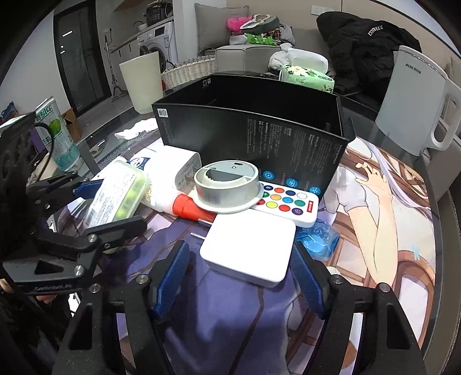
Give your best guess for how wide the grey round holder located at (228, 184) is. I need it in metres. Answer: 0.046 metres
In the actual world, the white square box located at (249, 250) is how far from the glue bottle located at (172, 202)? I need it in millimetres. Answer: 72 millimetres
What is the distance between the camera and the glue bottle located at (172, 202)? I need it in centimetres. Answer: 13.5 centimetres
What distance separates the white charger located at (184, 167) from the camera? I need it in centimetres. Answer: 15.2 centimetres
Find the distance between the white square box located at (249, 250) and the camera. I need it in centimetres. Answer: 10.6 centimetres
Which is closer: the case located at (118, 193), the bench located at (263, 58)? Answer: the case
